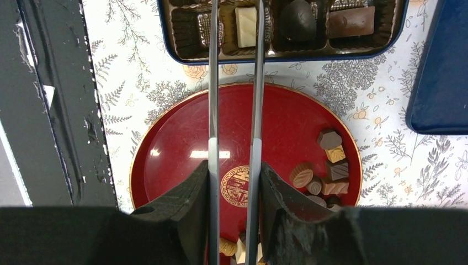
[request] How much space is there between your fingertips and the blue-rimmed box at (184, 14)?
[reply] approx. 5.6 inches
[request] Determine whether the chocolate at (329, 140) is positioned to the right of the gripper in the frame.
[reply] yes
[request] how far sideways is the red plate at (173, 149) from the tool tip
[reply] left by 3.2 inches
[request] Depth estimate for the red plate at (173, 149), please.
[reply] approx. 12.2 inches
